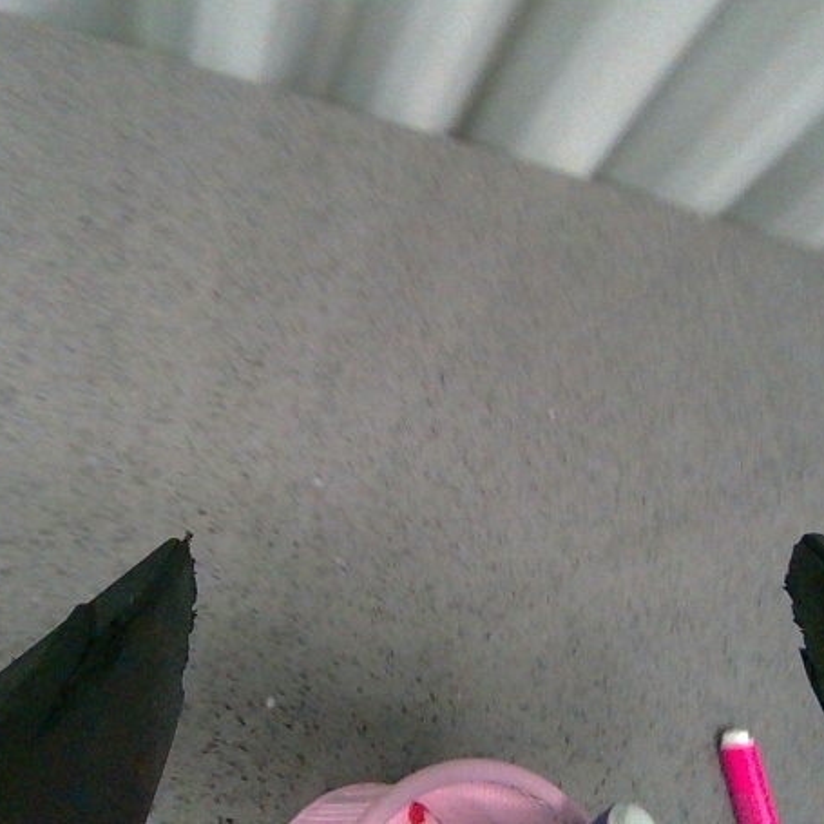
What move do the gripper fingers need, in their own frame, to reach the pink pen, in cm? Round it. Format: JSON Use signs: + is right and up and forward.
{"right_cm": 14, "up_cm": -23, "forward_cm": 12}

